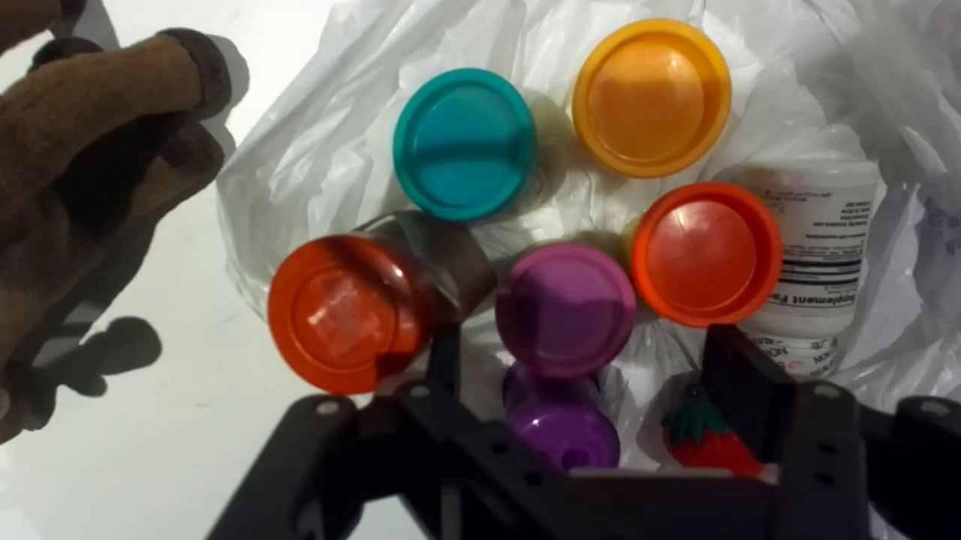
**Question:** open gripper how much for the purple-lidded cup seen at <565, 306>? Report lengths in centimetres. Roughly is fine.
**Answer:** 5 cm

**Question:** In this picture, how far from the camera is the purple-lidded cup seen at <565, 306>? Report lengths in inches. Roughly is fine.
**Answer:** 8 in

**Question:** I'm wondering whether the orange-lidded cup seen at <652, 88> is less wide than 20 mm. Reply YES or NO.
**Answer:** NO

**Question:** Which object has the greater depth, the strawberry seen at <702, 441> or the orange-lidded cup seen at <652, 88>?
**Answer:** The strawberry

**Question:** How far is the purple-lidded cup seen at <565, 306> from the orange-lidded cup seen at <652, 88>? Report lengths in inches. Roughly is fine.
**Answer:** 3 in

